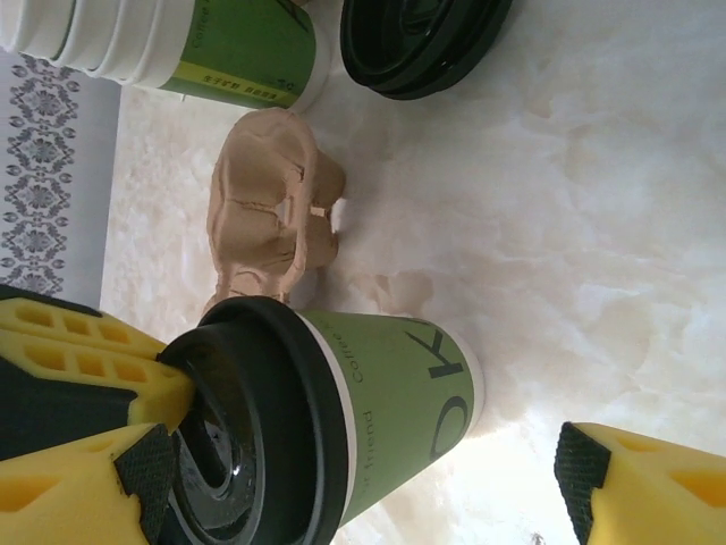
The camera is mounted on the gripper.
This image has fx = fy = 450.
Does the camera see point (x=192, y=453) at a greater distance than point (x=596, y=417)? (yes/no)

no

Does the camera see point (x=549, y=287) at a greater distance than point (x=225, y=229)? (yes/no)

no

Does the camera see point (x=22, y=132) at a greater distance than point (x=416, y=56)? (yes/no)

yes

Compute the depth of point (x=402, y=85) in camera coordinates. (Unit: millimetres) Tell me briefly.

Its depth is about 202 mm.

How far from point (x=402, y=85) is point (x=549, y=287) (millimetres)? Tell me briefly.

It's about 111 mm.

How far from point (x=596, y=417) is point (x=22, y=132) (millimetres)? Tell me briefly.

I get 686 mm.

